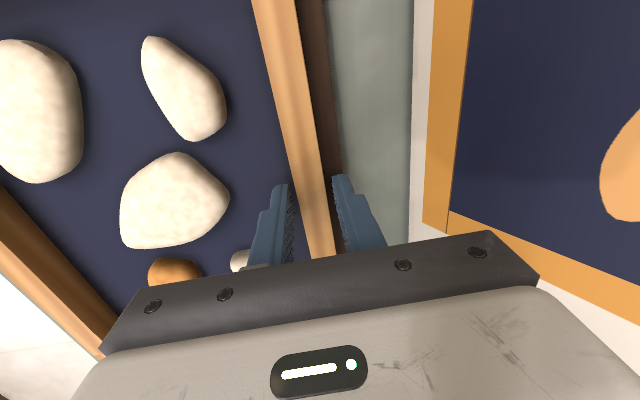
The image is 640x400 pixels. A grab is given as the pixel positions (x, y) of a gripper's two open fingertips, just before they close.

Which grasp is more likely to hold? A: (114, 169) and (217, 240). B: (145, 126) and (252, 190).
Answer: A

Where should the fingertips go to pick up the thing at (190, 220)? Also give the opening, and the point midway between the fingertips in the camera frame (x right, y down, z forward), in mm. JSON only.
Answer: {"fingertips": [[114, 166], [214, 241]], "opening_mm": 77, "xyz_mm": [-102, 5, 171]}

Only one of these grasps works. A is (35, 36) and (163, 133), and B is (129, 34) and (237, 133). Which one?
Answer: B

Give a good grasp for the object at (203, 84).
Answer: [[148, 110], [232, 67]]

